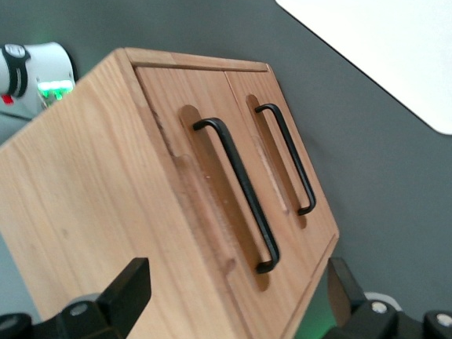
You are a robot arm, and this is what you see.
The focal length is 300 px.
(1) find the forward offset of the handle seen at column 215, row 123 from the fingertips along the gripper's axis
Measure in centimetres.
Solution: 14.8 centimeters along the approach axis.
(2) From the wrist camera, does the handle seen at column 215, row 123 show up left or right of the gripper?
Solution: Going by the photo, left.
